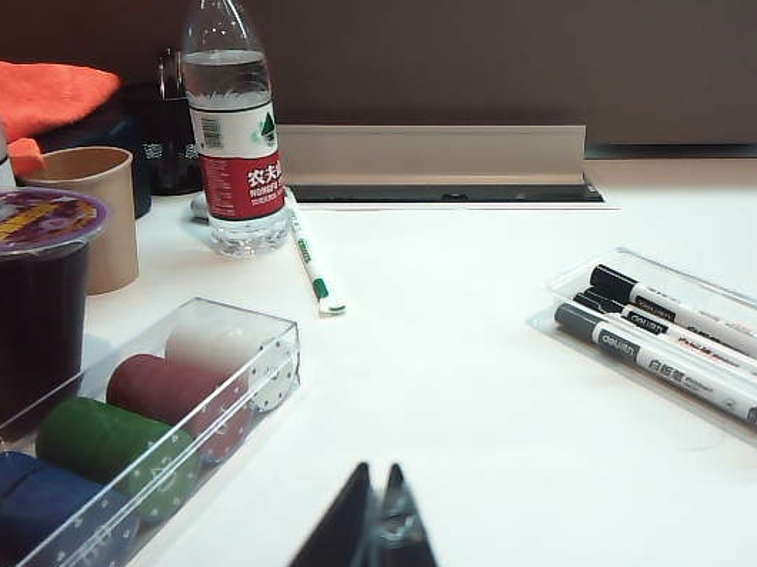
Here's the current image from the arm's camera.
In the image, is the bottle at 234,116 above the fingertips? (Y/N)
Y.

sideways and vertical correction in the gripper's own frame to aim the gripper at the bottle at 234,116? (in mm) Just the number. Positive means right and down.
(-146, 80)

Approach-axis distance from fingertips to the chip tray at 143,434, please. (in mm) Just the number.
145

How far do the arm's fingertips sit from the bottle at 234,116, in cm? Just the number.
43.0

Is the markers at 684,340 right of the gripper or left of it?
right

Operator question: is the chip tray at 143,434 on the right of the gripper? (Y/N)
N.

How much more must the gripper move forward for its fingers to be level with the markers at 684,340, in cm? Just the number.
25.2

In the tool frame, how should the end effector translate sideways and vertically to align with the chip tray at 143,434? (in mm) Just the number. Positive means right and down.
(-124, 142)

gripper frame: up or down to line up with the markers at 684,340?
down

